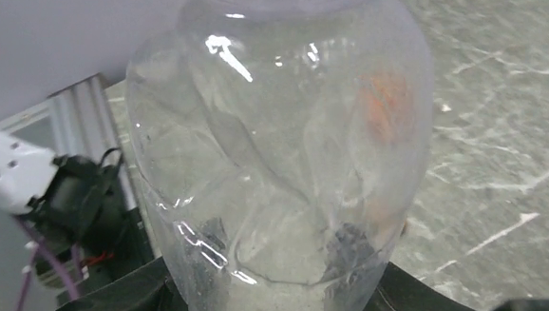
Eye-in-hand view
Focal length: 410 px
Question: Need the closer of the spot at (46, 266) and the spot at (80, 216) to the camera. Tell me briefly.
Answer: Should be the spot at (80, 216).

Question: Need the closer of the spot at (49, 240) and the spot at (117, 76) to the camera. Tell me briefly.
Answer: Should be the spot at (49, 240).

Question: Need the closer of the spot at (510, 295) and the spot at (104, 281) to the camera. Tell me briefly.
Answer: Should be the spot at (510, 295).

